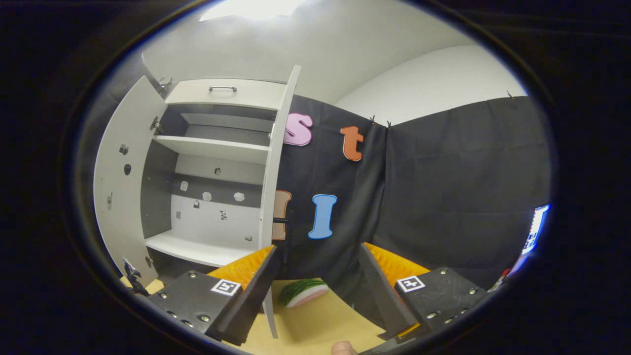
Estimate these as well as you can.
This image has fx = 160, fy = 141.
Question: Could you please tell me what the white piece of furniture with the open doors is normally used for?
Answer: It is a cabinet, normally used for storing things on its shelves and behind its doors.

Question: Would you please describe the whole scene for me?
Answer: A gripper with two orange-and-black fingers, each carrying a printed square marker, reaches toward a tan surface with a green, white and pink item on it. To the left stands a white cabinet with its doors open, and dark cloth hangs behind and to the right. Colourful letter shapes are displayed against the cloth.

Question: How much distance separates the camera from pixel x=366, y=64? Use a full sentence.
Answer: The image puts pixel x=366, y=64 at a depth of 1.387 m.

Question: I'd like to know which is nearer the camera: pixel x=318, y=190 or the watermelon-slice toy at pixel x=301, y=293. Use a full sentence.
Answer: Comparing pixel x=318, y=190 and the watermelon-slice toy at pixel x=301, y=293, the smaller distance from the camera belongs to the watermelon-slice toy at pixel x=301, y=293.

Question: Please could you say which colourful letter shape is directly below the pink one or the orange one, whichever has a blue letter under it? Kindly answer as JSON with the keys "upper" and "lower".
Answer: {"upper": "orange letter t", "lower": "blue letter I"}

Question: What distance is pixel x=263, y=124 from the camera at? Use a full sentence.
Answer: The distance between the lens and pixel x=263, y=124 is 0.607 m.

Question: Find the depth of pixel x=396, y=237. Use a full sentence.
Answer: Looking through the camera, pixel x=396, y=237 is about 0.811 m away.

